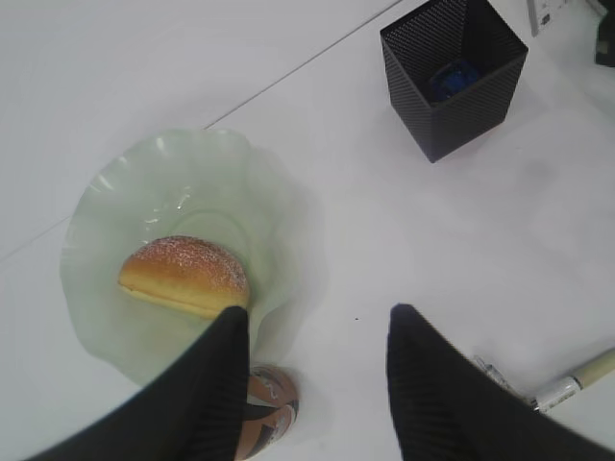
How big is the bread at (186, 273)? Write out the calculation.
Physical size ≈ 10.5 cm
Edge pixels: (129, 258), (249, 291)
Size in pixels = √((249 − 129)² + (291 − 258)²) = 124 px
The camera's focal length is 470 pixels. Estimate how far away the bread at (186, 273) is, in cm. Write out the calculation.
Depth = focal length × physical size / size in pixels = 470 × 10.5 / 124 = 39.8 cm
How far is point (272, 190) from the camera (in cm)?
40.6
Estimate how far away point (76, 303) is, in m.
0.41
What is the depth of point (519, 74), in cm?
32.8
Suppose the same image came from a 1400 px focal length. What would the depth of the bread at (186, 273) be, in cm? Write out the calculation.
Depth = focal length × physical size / size in pixels = 1400 × 10.5 / 124 = 118.5 cm
